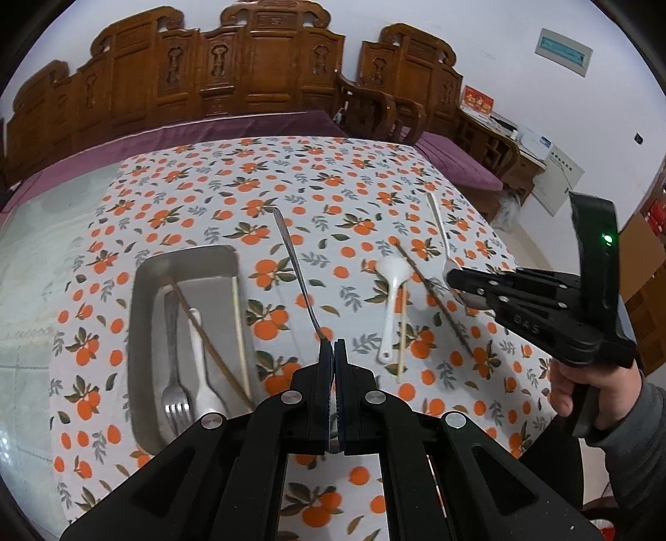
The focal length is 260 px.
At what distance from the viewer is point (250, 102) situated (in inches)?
37.00

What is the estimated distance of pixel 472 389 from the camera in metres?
0.27

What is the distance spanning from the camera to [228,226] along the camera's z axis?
0.36 metres

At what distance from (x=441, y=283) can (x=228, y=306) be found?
30.2cm

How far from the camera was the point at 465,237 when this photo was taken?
1.507 feet

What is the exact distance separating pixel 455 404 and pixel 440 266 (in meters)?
0.22

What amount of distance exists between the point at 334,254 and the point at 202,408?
0.26 m

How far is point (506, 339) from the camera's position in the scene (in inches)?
12.87

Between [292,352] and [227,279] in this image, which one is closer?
[292,352]

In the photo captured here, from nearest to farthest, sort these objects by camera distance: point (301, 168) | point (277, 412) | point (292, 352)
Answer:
point (277, 412)
point (292, 352)
point (301, 168)

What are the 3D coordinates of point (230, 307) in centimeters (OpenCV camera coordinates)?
(-11.7, 2.8, 27.6)

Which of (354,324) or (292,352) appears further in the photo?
(354,324)

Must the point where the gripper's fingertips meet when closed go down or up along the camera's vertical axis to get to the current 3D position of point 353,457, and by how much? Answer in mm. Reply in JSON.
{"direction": "down", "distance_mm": 135}

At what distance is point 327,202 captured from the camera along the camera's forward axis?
0.43 m

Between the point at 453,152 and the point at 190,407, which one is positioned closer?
the point at 190,407

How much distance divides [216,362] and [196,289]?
9.8 centimetres

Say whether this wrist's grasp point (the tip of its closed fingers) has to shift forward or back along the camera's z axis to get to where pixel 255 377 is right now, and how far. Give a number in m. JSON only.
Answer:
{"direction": "forward", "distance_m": 0.106}

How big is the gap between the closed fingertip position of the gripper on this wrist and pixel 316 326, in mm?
159

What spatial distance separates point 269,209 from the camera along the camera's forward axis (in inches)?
15.46

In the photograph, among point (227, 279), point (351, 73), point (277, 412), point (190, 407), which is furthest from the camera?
point (351, 73)

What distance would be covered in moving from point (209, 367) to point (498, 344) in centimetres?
38.4

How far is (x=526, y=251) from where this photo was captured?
4.841 feet

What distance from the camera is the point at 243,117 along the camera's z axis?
0.91 metres

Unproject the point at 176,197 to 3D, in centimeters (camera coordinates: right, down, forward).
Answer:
(-27.7, -15.2, 37.6)

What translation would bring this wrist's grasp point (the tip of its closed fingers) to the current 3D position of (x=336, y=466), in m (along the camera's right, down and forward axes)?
(0.004, 0.140, 0.068)

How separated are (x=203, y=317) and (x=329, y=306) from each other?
0.15 metres

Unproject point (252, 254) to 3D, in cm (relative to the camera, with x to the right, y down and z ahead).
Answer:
(-10.7, -3.9, 33.2)
